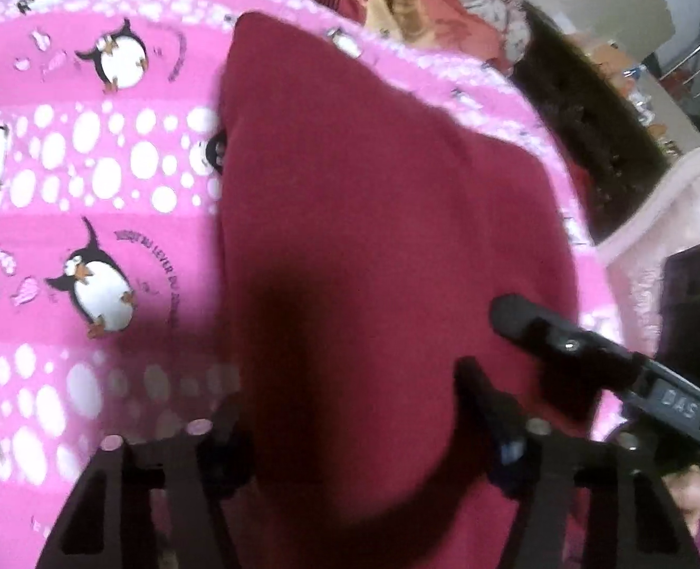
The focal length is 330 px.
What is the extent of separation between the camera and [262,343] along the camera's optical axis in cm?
9.5

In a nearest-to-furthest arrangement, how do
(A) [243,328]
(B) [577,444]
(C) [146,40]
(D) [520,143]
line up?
(B) [577,444] < (A) [243,328] < (C) [146,40] < (D) [520,143]

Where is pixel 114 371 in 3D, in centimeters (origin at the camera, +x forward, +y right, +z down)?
(11.5, -10.8, 4.0)

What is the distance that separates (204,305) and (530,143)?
43.4 cm

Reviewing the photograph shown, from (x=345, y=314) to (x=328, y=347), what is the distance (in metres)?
0.011

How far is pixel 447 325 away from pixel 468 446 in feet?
0.149

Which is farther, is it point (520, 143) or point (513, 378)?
point (520, 143)

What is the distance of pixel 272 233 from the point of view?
0.328 ft

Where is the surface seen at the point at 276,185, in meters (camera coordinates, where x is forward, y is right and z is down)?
(0.103, -0.025, -0.033)

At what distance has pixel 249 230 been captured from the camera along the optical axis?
102mm

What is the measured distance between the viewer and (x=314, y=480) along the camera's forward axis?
8.2 centimetres

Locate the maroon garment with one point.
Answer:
[374, 250]

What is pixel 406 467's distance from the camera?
8.7cm

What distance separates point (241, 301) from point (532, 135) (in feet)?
1.559

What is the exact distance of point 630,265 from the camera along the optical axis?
1.487 feet

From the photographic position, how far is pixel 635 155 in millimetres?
644

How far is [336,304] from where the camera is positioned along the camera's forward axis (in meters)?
0.095

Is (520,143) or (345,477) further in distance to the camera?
(520,143)
